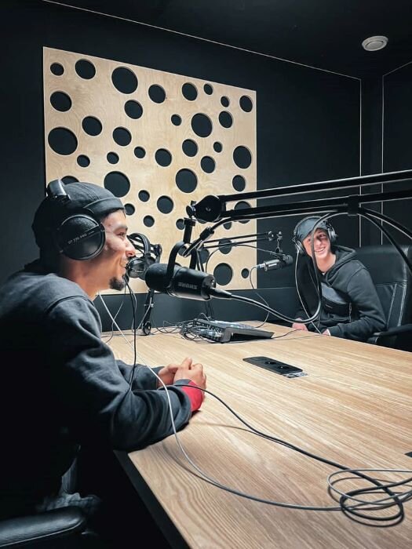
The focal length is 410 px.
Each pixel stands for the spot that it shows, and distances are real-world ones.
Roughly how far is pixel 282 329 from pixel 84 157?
1480 mm

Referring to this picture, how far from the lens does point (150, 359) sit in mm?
1542

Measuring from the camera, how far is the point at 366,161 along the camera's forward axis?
336cm

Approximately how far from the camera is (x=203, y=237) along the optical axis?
0.96 m

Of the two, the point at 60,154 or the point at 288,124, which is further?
the point at 288,124

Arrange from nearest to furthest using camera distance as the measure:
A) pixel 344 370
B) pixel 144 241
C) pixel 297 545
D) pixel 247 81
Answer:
pixel 297 545
pixel 344 370
pixel 144 241
pixel 247 81

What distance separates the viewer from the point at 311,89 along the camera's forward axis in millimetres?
3145

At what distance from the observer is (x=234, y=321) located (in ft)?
8.69

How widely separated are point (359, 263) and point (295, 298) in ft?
1.84

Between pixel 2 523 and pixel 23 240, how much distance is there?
5.71 ft

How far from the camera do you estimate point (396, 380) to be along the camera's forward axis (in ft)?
4.04

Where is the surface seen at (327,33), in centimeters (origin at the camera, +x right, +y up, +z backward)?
(79, 157, -268)

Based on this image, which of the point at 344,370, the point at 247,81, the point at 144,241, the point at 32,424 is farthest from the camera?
the point at 247,81

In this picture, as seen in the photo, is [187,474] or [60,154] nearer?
[187,474]

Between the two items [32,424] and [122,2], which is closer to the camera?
[32,424]

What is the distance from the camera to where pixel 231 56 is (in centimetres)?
281

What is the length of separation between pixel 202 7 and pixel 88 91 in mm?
814

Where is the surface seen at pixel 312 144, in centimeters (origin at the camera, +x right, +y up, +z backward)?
(81, 99, -314)

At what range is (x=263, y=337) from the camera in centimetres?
194

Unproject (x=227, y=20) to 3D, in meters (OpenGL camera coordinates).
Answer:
(0.13, 1.54, -2.50)

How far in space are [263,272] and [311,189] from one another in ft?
7.16

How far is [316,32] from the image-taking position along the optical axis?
2666 mm

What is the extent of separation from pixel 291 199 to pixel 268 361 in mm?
1739
